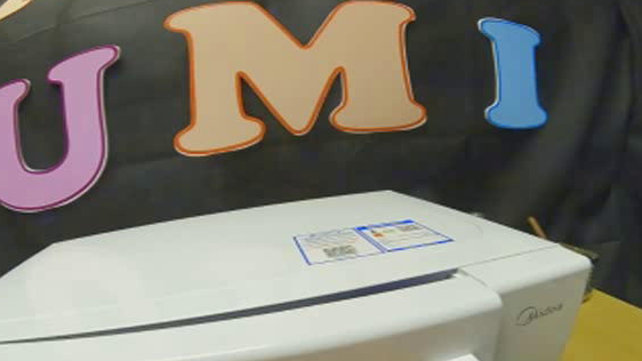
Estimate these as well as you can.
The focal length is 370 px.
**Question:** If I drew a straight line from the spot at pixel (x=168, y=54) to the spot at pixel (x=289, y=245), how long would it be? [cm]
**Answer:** 38.4 cm.

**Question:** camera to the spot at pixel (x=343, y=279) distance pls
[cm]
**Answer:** 16.8 cm.

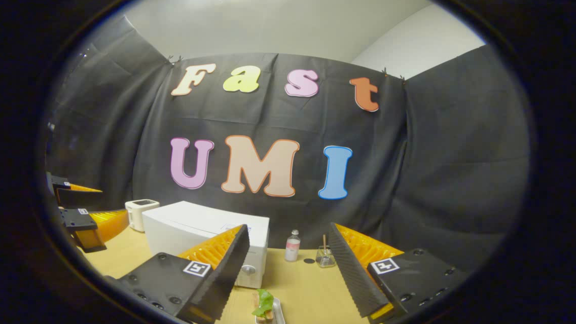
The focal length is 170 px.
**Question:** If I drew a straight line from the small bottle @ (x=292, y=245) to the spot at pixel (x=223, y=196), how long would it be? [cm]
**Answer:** 44.7 cm.

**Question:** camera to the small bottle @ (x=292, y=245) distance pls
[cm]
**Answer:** 65.7 cm.

